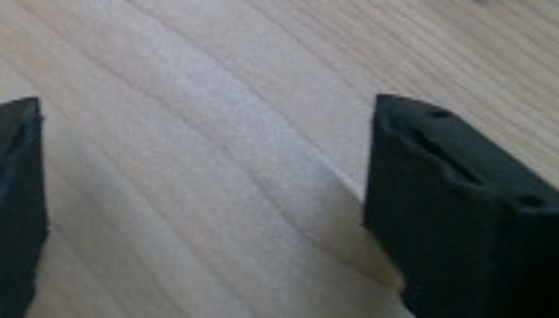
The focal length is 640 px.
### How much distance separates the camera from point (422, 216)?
I'd estimate 8.3cm.

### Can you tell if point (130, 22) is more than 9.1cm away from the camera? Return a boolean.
true

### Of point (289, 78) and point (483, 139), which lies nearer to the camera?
Point (483, 139) is in front.

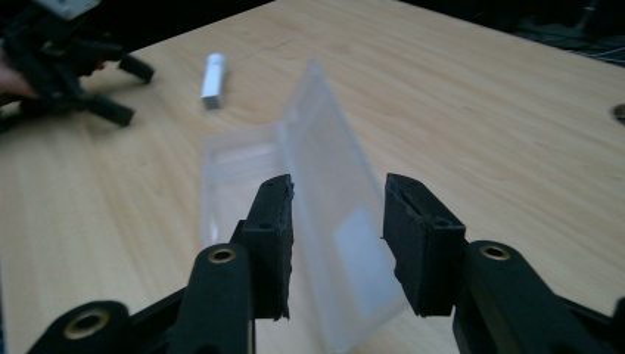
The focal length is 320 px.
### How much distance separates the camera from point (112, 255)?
I'd estimate 24.3cm.

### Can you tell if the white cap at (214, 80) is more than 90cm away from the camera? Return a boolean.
false

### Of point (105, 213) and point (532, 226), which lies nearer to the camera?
Point (532, 226) is in front.

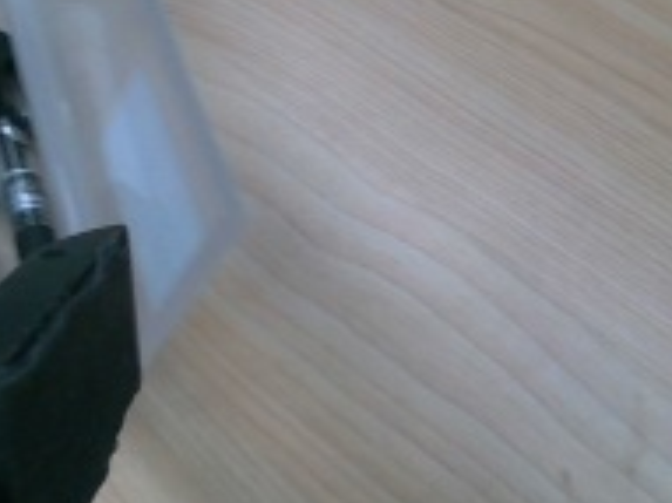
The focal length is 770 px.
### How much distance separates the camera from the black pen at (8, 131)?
I'd estimate 24.6cm.

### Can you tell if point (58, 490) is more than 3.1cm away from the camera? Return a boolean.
true

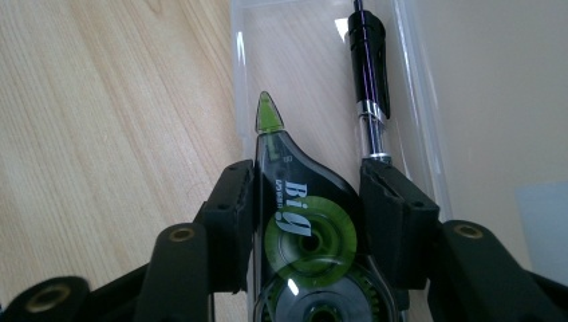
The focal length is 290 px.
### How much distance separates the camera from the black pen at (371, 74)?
I'd estimate 12.7cm.

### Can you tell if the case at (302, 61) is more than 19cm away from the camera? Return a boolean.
false

